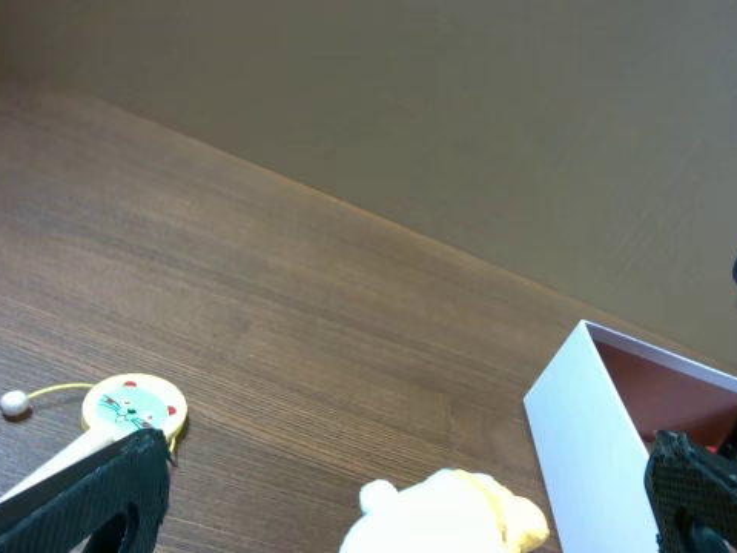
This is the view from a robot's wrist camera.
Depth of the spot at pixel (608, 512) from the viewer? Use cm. 26.6 cm
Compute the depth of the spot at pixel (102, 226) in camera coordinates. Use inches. 16.1 in
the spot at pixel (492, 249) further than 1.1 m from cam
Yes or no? no
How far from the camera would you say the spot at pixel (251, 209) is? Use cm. 51.8 cm
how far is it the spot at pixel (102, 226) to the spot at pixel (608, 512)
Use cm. 40.8 cm
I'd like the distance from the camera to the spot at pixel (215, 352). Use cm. 33.9 cm
